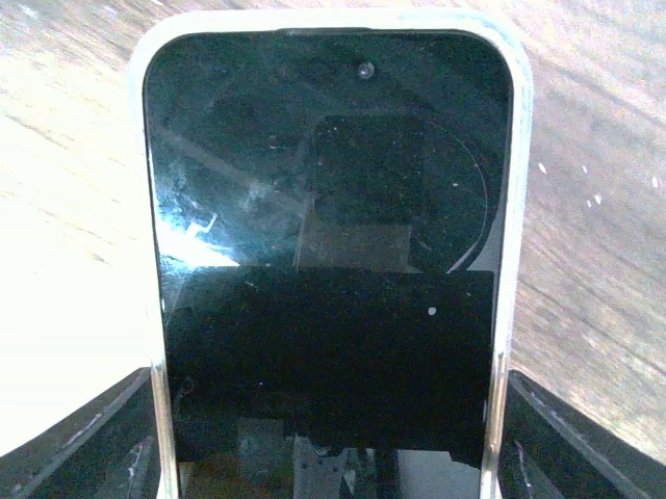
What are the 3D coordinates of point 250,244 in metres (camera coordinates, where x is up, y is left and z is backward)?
(0.001, 0.016, -0.083)

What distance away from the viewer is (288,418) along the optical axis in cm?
8.7

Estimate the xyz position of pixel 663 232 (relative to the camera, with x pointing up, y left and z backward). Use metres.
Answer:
(0.009, -0.175, -0.212)

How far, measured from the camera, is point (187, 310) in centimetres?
8.5

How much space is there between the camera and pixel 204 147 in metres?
0.079

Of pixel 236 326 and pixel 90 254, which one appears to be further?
pixel 90 254

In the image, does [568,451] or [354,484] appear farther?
[354,484]

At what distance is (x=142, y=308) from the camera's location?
0.207m

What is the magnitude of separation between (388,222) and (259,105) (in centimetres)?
3.4

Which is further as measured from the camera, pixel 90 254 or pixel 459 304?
pixel 90 254

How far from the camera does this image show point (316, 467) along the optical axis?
0.290ft

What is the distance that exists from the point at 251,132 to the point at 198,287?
0.109 ft

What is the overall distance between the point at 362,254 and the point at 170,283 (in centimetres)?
4.0

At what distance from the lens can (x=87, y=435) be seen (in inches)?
2.40

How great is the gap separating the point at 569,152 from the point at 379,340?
0.195m

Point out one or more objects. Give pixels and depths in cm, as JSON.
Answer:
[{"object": "phone", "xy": [327, 238], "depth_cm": 8.3}]

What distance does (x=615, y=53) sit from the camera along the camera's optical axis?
0.231 m

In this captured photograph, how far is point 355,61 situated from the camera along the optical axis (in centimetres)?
7.4
